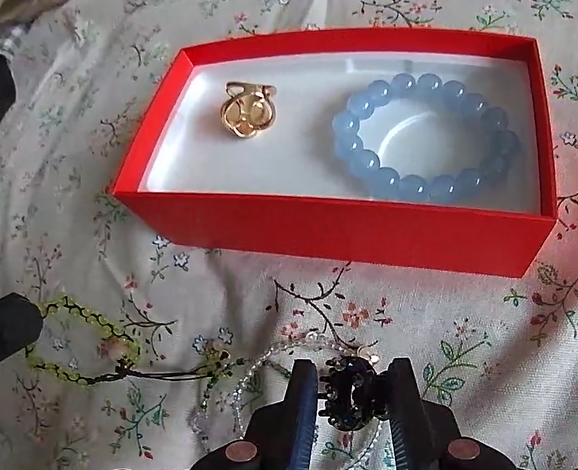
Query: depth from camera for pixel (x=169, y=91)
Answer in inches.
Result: About 7.9 inches.
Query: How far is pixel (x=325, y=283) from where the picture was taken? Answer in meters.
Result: About 0.180 meters.
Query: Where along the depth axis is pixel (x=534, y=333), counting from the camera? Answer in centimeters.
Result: About 14.2 centimeters.
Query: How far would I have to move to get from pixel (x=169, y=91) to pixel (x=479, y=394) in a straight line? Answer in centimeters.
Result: About 20.5 centimeters.
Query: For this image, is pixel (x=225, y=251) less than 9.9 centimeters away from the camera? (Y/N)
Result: N.
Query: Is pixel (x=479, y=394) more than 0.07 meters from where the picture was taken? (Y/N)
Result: Y.
